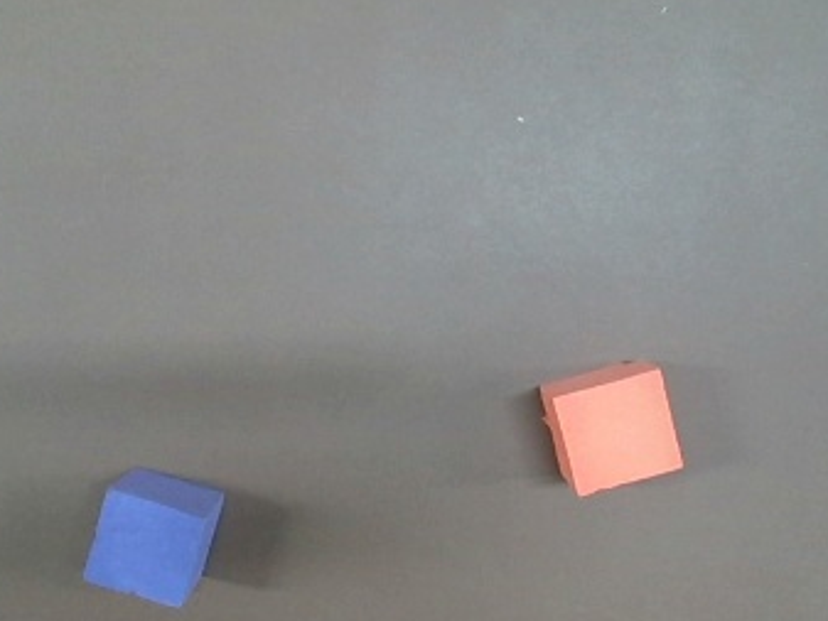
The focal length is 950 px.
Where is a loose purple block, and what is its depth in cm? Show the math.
Location: (153, 536)
Edge pixels: (136, 595), (171, 475)
Size in pixels = √((171 − 136)² + (595 − 475)²) = 125 px
Actual size ≈ 7.7 cm
Distance from the camera = focal length × actual size / size in pixels = 950 × 7.7 / 125 = 58.5 cm
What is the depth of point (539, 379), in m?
0.585
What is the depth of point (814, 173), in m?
0.559
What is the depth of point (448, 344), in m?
0.583
